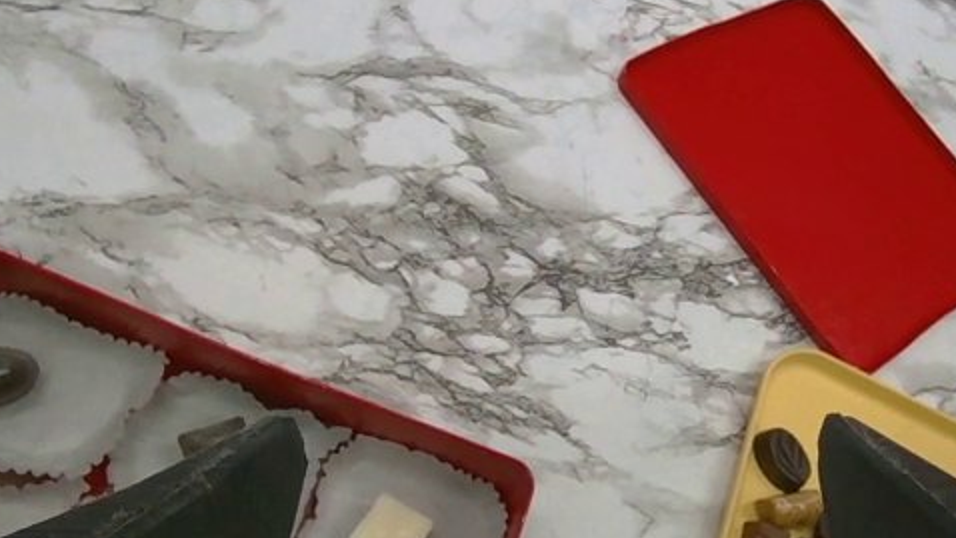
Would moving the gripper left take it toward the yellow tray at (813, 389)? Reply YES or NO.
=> NO
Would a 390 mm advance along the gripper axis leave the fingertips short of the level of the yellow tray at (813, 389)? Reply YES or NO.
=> NO
